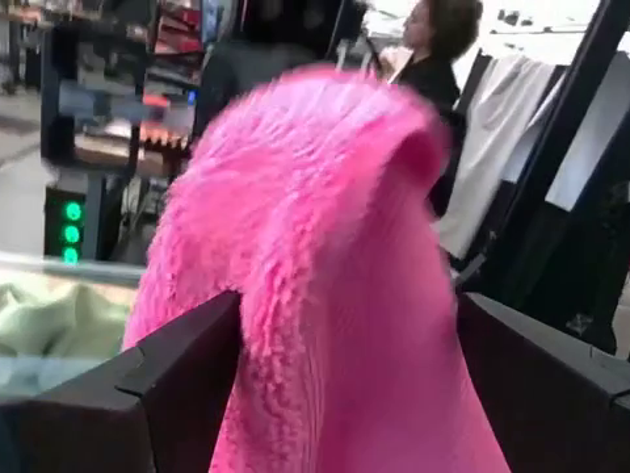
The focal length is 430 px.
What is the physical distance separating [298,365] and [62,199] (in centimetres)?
216.5

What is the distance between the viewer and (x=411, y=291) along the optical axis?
0.098 metres

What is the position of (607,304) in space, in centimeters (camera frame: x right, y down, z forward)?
(48.8, 11.3, 70.1)

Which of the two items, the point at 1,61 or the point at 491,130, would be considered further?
the point at 1,61

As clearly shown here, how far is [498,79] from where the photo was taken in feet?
11.191

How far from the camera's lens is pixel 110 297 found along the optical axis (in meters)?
0.512

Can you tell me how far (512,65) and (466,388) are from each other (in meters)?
3.781

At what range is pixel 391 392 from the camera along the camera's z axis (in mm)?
98

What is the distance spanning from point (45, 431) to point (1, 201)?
3.410 metres

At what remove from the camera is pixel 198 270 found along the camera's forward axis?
0.351 feet

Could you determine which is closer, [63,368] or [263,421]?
[263,421]

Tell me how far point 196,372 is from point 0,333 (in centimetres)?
41.8

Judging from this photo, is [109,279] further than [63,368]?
Yes

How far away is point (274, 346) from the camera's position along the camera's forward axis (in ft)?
0.289

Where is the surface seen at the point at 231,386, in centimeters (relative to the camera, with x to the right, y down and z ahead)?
(-1.9, 3.4, 9.5)

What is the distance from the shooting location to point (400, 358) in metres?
0.098

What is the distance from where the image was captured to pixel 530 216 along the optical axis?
1.949 feet
